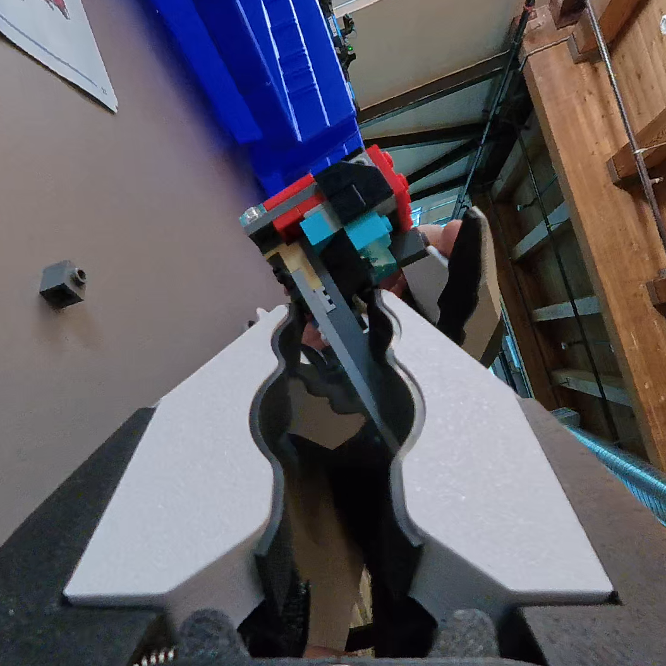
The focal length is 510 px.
Query: How far does the spot at (179,440) lie from the point of view of this shot?
[A] 283 millimetres
[B] 156 millimetres
[C] 86 millimetres
Result: C
Query: Next, the distance between the spot at (642,213) and the spot at (191,323).
[A] 5615 millimetres
[B] 2757 millimetres
[C] 11437 millimetres
Result: A
Query: Is the separation between the spot at (649,42) and the camera under 2000 millimetres?
[A] Yes
[B] No
Result: B
Query: What distance is there between the spot at (397,638) and the spot at (644,408)?
[A] 2708 millimetres
[B] 687 millimetres
[C] 5377 millimetres
[D] 1364 millimetres
Result: C
Query: what is distance between the spot at (179,440) and the spot at (649,42)
[A] 3351 millimetres
[B] 2062 millimetres
[C] 5447 millimetres
[D] 8854 millimetres
Result: C
Query: What distance separates the spot at (191,323) from the camera?
[A] 233 millimetres
[B] 81 millimetres
[C] 138 millimetres
[D] 48 millimetres
Result: A
